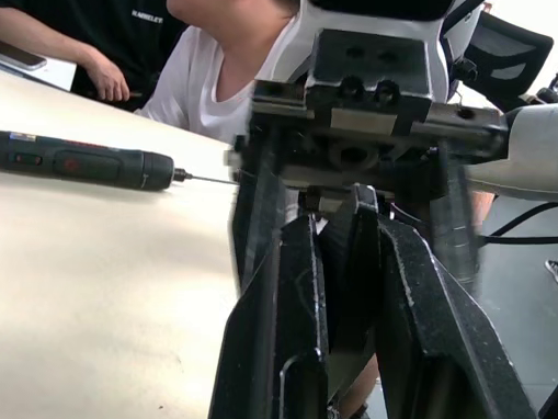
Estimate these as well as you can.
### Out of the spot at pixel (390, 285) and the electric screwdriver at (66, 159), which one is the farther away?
the electric screwdriver at (66, 159)

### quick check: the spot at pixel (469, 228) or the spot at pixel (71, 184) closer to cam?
the spot at pixel (469, 228)

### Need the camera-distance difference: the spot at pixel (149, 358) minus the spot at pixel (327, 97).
18.6 cm

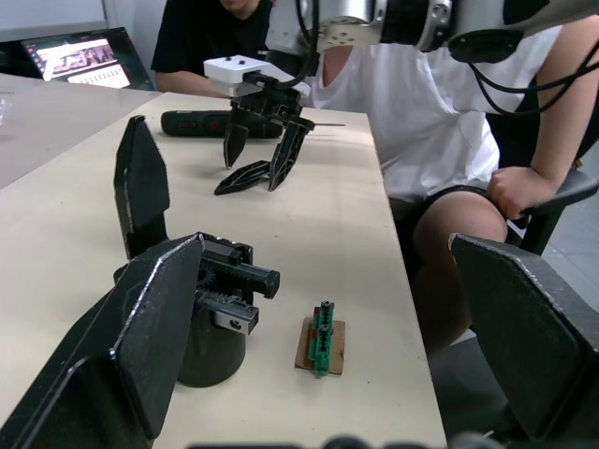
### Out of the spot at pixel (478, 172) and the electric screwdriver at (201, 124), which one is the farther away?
the spot at pixel (478, 172)

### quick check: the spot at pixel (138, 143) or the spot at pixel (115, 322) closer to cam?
the spot at pixel (115, 322)

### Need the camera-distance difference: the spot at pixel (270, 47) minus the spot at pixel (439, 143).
-44.0 cm

